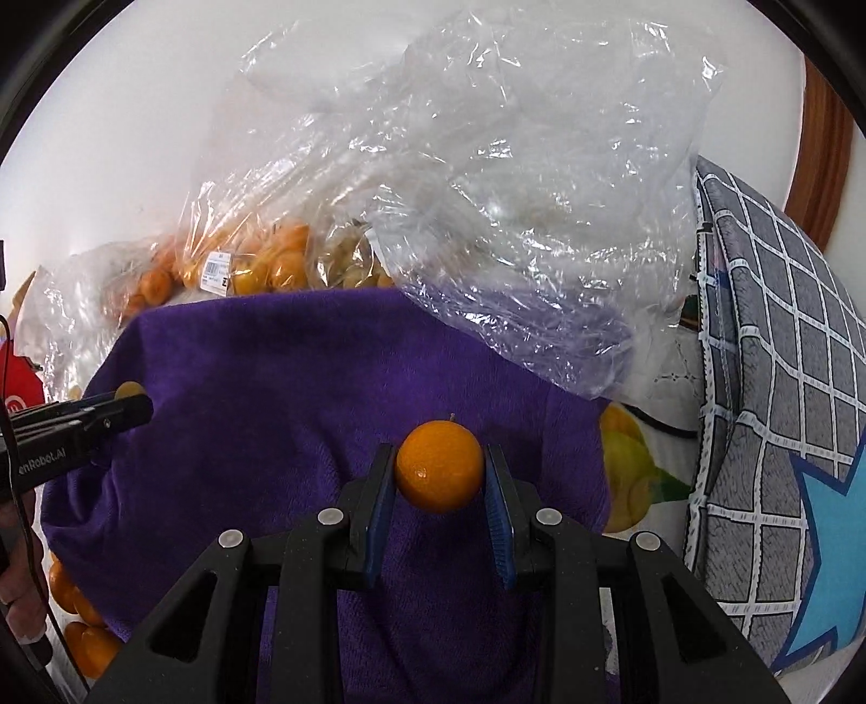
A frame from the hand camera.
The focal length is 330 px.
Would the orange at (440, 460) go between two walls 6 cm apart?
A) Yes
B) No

A) Yes

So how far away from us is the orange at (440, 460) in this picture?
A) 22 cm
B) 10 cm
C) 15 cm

B) 10 cm

